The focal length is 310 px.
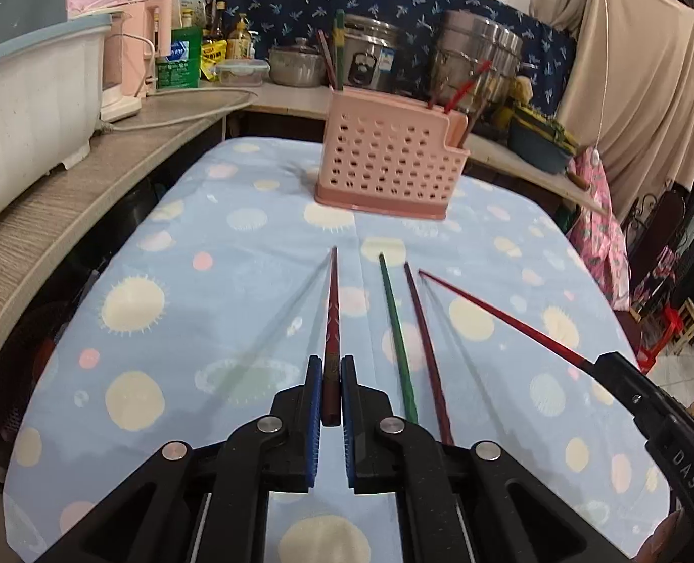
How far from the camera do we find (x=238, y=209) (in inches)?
13.64

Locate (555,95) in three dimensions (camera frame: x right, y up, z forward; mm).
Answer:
(843, 739, 864)

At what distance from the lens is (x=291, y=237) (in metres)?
0.328

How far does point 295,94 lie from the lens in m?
0.711

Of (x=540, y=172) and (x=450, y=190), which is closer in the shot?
(x=450, y=190)

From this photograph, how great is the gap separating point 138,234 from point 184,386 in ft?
0.646

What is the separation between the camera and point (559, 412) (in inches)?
8.99

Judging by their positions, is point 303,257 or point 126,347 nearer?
point 126,347

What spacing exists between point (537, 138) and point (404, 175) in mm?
639

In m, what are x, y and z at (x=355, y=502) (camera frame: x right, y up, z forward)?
(0.007, -0.139, 0.160)

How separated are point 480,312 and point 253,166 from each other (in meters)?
0.368

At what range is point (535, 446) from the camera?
0.663 ft

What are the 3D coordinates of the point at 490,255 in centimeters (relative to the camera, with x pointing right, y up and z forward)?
(19.2, 3.5, 38.4)

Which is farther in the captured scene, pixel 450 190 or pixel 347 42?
pixel 347 42

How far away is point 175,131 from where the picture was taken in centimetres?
35.2

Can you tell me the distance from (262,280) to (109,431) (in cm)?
18.6

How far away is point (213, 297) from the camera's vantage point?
251mm

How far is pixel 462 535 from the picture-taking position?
0.131 feet

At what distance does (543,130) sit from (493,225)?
51.5 centimetres

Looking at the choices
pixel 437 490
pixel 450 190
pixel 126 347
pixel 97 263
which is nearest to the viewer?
pixel 437 490

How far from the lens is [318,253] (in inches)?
12.50

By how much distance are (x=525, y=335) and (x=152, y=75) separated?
832 mm

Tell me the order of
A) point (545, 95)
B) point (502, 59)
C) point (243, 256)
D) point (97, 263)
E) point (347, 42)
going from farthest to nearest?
point (545, 95)
point (347, 42)
point (502, 59)
point (97, 263)
point (243, 256)
